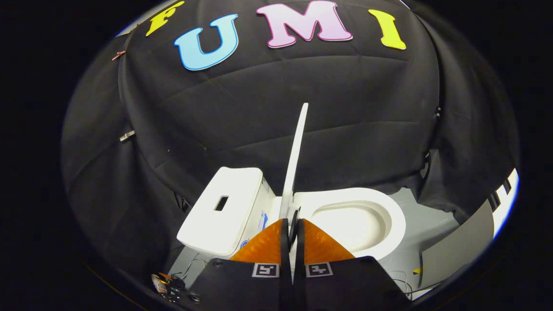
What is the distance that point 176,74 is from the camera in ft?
1.95

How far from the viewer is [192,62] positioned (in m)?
0.55

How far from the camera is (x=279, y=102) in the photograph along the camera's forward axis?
669 millimetres

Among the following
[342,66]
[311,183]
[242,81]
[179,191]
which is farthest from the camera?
[179,191]

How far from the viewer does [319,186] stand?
964 mm

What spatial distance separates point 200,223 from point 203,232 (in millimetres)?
41

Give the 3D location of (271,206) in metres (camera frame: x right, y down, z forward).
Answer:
(-0.023, 0.231, 0.591)

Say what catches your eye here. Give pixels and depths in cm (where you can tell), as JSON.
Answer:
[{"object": "black cloth wall", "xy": [279, 113], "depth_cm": 70.4}, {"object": "pale floor", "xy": [428, 230]}]

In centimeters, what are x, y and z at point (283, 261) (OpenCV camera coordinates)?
(0.2, 7.6, 7.6)

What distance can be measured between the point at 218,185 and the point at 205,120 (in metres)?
0.43

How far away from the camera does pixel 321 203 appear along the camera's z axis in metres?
0.60

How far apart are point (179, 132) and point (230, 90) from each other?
454mm

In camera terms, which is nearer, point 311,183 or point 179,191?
point 311,183

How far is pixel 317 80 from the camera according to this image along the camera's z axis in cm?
58.5

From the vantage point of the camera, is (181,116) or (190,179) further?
(190,179)

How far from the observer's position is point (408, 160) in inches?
30.76

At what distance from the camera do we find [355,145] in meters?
0.77

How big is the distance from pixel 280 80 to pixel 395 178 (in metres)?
1.12
